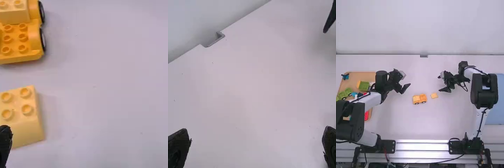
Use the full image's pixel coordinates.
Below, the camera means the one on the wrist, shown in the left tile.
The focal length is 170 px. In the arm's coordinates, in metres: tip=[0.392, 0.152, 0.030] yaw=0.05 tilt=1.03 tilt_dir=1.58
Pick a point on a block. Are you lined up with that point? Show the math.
Block: pixel (20, 115)
Spot straight below the gripper: (89, 152)
Error right in the image ≈ -0.060 m
Error up in the image ≈ 0.025 m
Image right, in the arm's axes = (cos(yaw), sin(yaw)) = (cos(0.05), sin(0.05)) = (0.999, 0.050)
Image up, in the arm's axes = (-sin(yaw), cos(yaw)) = (-0.050, 0.999)
Move = error right × image right + error up × image up = -0.060 × (0.999, 0.050) + 0.025 × (-0.050, 0.999) = (-0.061, 0.022) m
Target = tip + move = (0.392, 0.152) + (-0.061, 0.022) = (0.331, 0.174) m
Distance to move = √((-0.061)² + 0.022²) = 0.065 m
Lined up (within 0.02 m)? 0.065 ≥ 0.02, so no
